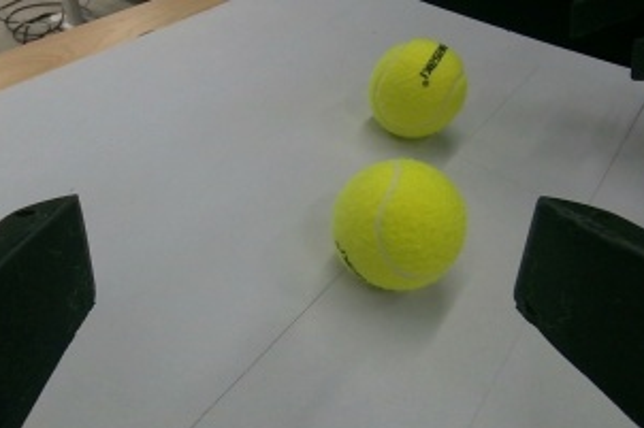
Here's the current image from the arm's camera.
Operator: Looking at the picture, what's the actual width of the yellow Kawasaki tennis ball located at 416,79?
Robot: 0.063 meters
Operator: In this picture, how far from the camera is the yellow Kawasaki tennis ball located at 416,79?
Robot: 0.299 meters
